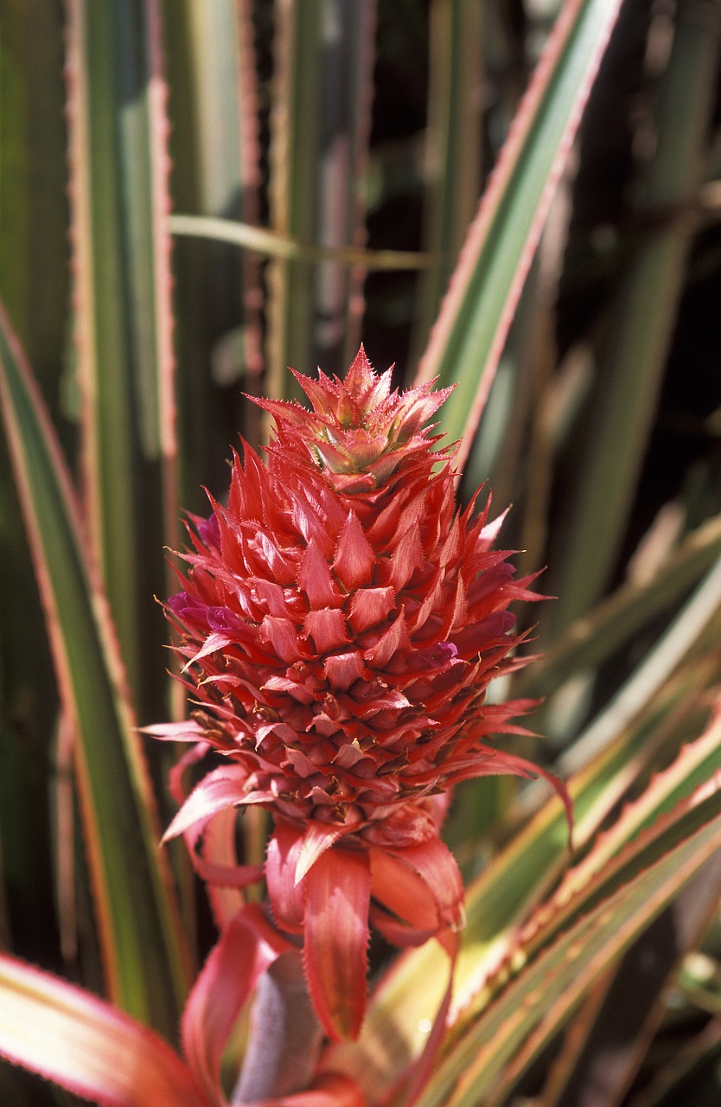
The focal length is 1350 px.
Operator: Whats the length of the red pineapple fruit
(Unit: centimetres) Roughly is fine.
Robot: 16
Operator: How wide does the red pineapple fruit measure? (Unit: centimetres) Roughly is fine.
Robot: 7
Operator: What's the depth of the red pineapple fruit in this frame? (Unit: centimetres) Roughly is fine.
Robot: 30
